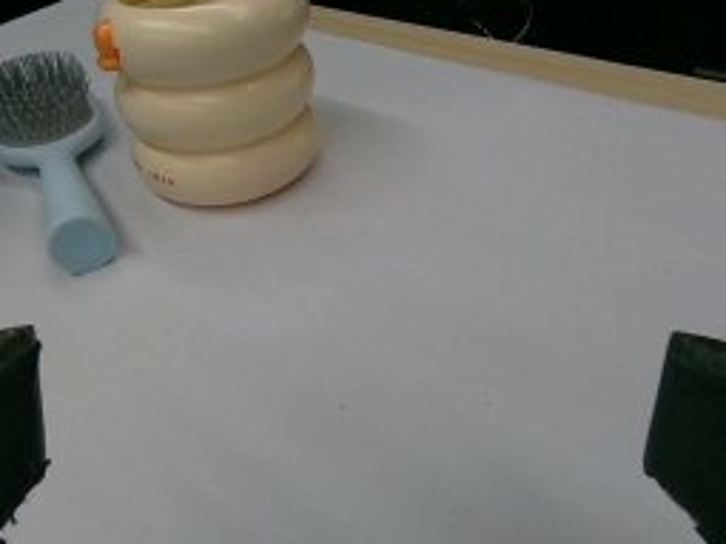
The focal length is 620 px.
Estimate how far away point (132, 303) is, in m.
0.28
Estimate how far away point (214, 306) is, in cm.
26.9
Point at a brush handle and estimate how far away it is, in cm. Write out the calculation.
Position in the image: (83, 243)
Endpoints: (50, 224), (96, 201)
Size in pixels = sqrt((96 - 50)**2 + (224 - 201)**2) = 51 px
Real size ~ 2.4 cm
Depth = focal length * real size / size in pixels = 620 * 2.4 / 51 = 29.2 cm
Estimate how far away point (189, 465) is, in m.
0.21
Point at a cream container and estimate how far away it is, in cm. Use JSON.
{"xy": [200, 24], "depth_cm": 25.9}
